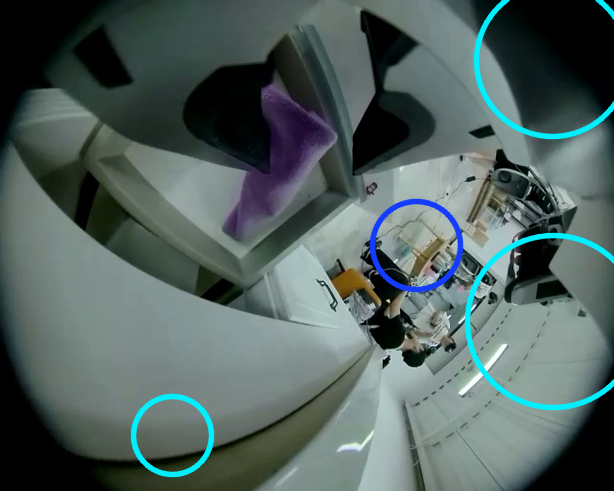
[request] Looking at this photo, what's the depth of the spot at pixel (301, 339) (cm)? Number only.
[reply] 16
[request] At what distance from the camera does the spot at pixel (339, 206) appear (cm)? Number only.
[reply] 22
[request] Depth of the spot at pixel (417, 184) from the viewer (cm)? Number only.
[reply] 121
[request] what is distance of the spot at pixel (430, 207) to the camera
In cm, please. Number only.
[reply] 158
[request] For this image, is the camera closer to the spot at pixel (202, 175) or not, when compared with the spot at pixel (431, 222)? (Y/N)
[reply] Y
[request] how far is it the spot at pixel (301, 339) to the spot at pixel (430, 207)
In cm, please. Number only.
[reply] 223
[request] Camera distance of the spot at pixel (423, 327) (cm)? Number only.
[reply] 161
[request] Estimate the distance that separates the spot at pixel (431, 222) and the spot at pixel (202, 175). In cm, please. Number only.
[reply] 262
